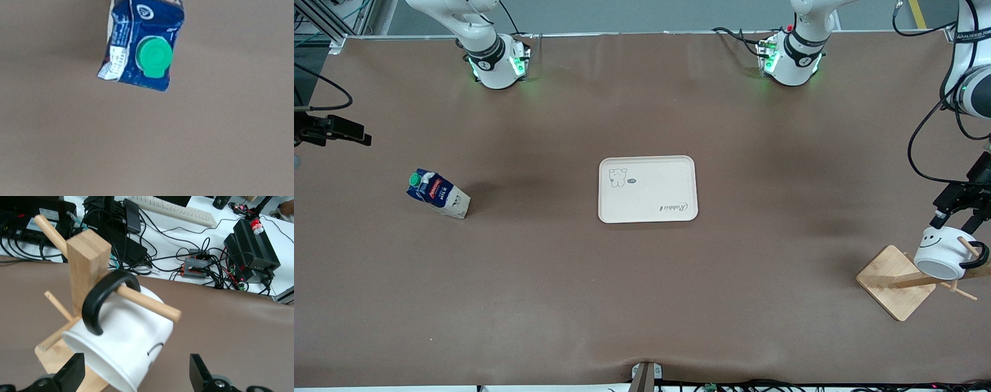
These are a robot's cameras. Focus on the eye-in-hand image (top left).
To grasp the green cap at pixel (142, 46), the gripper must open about 32 mm.
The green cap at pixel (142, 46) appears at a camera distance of 370 mm.
